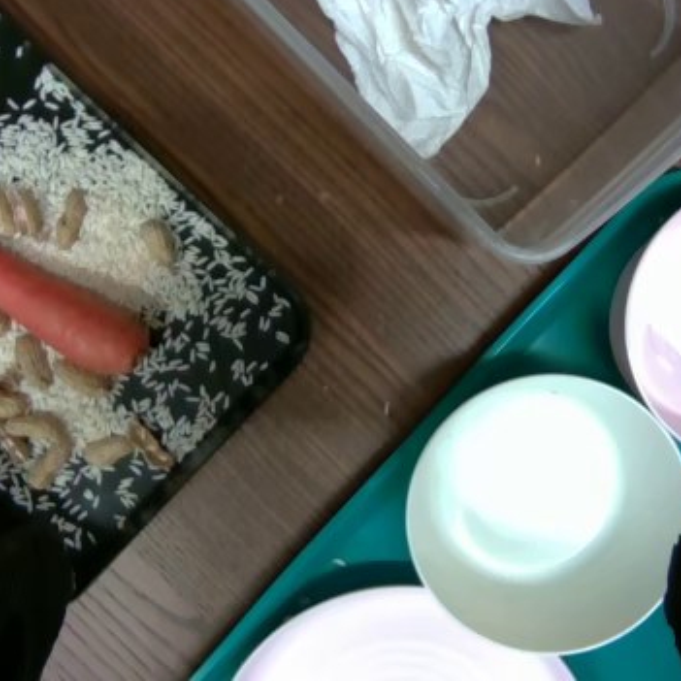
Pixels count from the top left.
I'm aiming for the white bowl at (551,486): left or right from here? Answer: right
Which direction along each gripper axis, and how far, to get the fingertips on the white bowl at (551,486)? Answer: right by 3.4 inches, down by 4.8 inches, forward by 6.4 inches
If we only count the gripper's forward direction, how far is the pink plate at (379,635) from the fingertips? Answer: 5.5 inches
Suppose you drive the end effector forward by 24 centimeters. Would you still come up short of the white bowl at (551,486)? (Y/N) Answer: N
